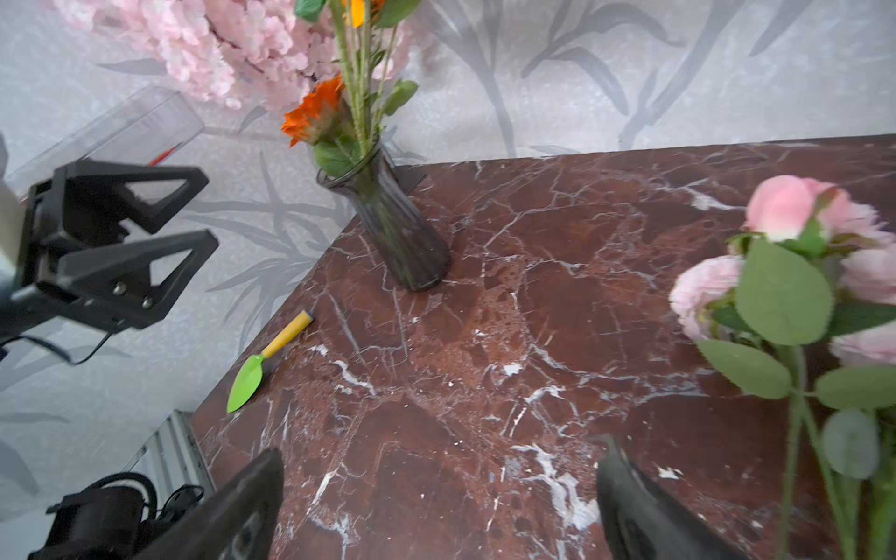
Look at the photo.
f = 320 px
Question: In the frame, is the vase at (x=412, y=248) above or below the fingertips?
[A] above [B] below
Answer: A

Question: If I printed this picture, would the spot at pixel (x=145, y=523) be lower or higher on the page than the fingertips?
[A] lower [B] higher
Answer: A

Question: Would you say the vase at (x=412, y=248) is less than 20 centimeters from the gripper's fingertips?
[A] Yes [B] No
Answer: B

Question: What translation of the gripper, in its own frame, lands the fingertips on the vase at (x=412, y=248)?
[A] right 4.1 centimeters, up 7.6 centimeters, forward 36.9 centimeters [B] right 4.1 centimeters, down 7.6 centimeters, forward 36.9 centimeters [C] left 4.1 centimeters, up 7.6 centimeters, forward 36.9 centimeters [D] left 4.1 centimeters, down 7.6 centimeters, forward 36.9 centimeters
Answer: D

